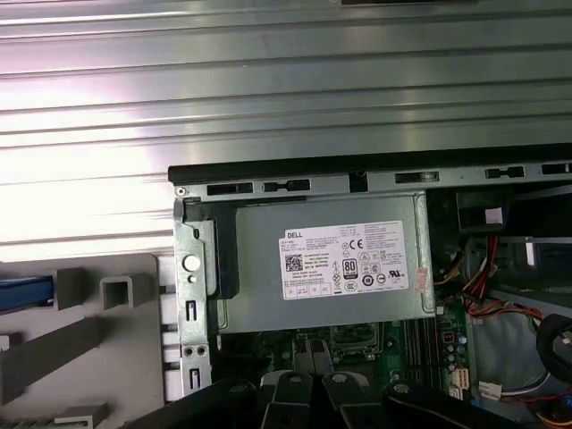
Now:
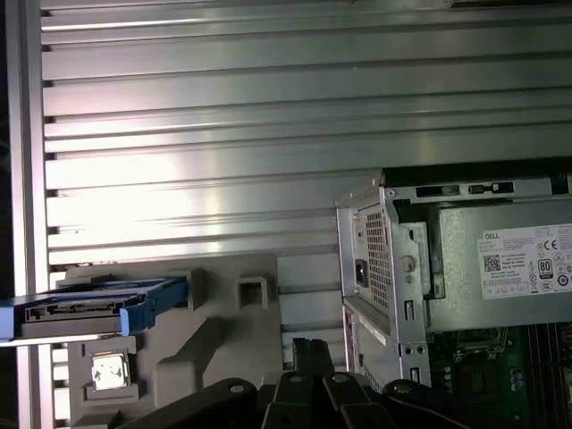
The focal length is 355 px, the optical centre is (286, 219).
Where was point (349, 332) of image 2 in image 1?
hidden
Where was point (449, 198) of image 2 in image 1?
[241, 197]
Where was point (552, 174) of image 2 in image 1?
[351, 171]
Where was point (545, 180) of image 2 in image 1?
[344, 178]
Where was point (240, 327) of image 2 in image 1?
[120, 327]
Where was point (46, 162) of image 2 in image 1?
out of view
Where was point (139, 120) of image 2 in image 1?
[23, 119]
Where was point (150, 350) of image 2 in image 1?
hidden
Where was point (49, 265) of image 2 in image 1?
out of view
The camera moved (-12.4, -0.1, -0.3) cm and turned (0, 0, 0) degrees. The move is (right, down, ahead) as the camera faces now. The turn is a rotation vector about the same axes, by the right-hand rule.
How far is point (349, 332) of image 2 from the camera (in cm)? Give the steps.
Match in image 1: hidden, so can't triangulate
Depth ≈ 34.3 cm
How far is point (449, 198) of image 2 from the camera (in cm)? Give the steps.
Match in image 1: (241, 197)
Lens distortion: small
Without the rotation = (241, 197) rotated by (0, 0, 0) degrees = (241, 197)
Disparity in x = 241 - 449 = -208 px
Pixels from centre = 241 - 286 = -45 px
Depth = (focal length × move right - pixels from centre × move ahead) / disparity = (355 × (-12.4) - (-45) × (-0.3)) / (-208) = (-4402 - 13.5) / (-208) = -4415.5 / (-208) = 21.2 cm
